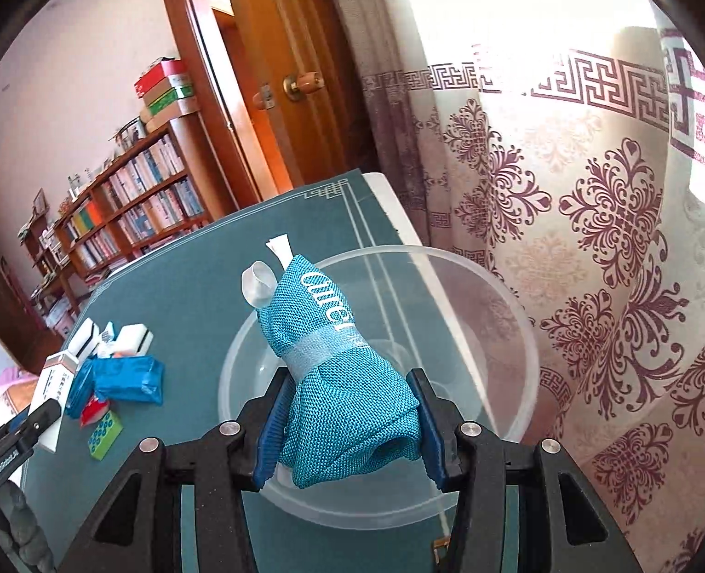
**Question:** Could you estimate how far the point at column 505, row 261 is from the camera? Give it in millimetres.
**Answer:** It's 276mm away.

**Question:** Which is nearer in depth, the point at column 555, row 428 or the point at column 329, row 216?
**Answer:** The point at column 555, row 428 is closer.

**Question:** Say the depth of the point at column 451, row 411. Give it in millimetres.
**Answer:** 84mm from the camera.

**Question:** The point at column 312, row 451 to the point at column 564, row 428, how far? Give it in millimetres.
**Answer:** Somewhere around 189mm.

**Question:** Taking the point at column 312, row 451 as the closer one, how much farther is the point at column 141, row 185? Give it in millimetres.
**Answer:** About 1088mm further away.

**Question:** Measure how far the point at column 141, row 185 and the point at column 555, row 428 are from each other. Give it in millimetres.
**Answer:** Just about 1794mm.

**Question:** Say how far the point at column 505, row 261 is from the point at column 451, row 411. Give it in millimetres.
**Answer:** It's about 243mm.

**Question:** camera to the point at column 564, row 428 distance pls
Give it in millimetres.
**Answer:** 144mm from the camera.

